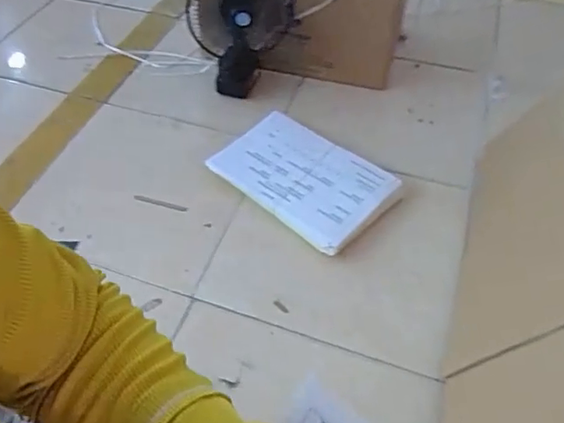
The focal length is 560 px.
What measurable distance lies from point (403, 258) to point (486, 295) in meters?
0.152

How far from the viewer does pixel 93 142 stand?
119.6cm

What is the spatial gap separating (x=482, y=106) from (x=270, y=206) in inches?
22.47

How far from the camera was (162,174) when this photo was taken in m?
1.104

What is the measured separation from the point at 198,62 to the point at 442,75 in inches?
22.65

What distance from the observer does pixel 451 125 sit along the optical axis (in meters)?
1.223

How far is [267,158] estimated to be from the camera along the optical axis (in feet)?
3.594

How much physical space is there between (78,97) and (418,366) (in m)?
0.938

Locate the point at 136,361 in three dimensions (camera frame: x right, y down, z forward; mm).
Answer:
(-76, 78, 293)

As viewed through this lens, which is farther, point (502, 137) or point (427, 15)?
point (427, 15)

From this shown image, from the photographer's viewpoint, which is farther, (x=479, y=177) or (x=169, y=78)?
(x=169, y=78)

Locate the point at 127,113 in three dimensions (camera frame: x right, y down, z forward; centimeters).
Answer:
(-35.3, -22.4, 124.5)

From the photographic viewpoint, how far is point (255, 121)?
1210 mm

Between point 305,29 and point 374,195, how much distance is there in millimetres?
441

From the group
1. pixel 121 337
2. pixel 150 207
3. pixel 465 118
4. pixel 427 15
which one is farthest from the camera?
pixel 427 15

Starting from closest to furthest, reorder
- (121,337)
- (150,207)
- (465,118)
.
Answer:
(121,337) < (150,207) < (465,118)

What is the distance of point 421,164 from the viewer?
120.4 cm

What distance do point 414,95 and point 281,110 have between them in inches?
11.64

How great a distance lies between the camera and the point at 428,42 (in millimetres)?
1465

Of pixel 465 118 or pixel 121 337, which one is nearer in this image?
pixel 121 337

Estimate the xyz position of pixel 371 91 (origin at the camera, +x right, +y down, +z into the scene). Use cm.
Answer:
(20.3, -27.5, 129.8)

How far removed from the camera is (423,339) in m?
0.904

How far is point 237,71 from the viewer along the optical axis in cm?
127.1
